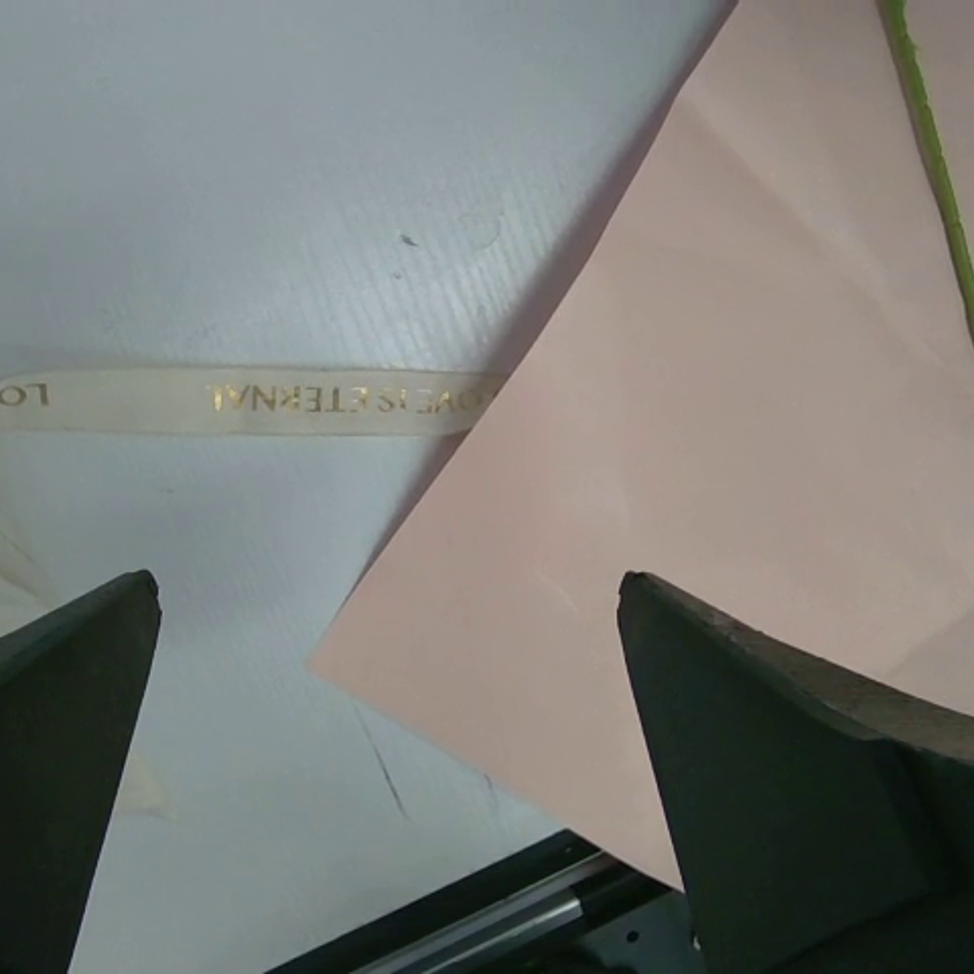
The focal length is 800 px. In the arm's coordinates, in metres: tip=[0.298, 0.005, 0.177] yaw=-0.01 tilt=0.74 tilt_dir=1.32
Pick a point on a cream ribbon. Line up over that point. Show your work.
Cream ribbon: at (248, 396)
Where the gripper would land: (298, 476)
Error right in the image: about -0.017 m
Error up in the image: about 0.030 m
Image right, in the arm's axes = (cos(yaw), sin(yaw)) = (cos(-0.01), sin(-0.01)) = (1.000, -0.010)
Image up, in the arm's axes = (-sin(yaw), cos(yaw)) = (0.010, 1.000)
Move = error right * image right + error up * image up = -0.017 * (1.000, -0.010) + 0.030 * (0.010, 1.000) = (-0.017, 0.030) m
Target = tip + move = (0.298, 0.005) + (-0.017, 0.030) = (0.281, 0.035) m
Length of the move = sqrt((-0.017)^2 + 0.030^2) = 0.034 m
Lined up before the move (within 0.02 m)? 0.034 >= 0.02, so no
